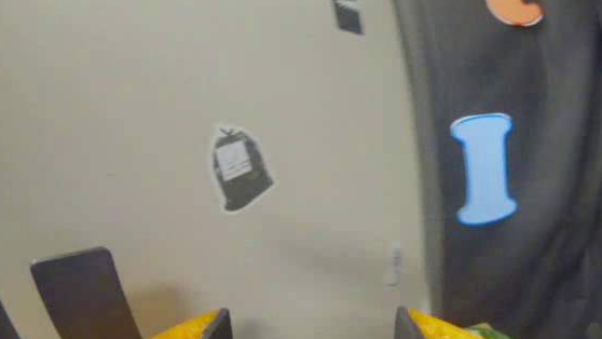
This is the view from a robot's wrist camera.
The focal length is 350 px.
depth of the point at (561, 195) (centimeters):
59.4
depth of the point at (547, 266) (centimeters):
63.9
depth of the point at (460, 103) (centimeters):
63.8
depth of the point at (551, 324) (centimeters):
67.4
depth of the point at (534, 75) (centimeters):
58.5
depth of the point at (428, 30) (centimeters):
63.0
